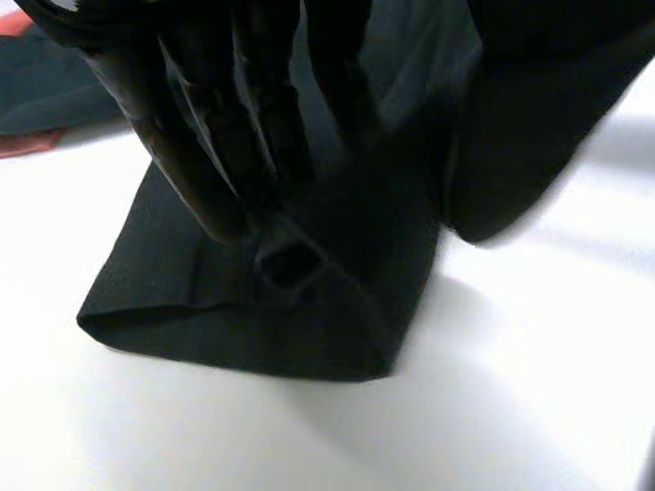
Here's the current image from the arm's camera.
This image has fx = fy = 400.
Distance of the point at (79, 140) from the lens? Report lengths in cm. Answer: 30.6 centimeters
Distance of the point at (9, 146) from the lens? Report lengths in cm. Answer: 31.0 centimeters
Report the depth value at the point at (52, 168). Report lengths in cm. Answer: 29.4 centimeters
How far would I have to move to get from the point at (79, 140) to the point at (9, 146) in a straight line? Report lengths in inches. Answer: 2.2 inches
